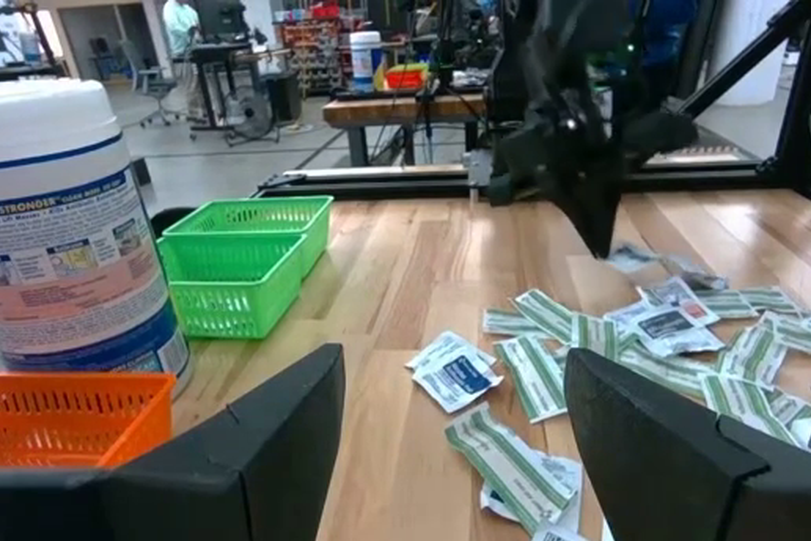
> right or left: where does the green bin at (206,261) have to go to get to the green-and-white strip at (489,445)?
right
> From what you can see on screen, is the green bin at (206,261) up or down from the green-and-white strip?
up
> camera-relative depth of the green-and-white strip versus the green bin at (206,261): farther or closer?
closer
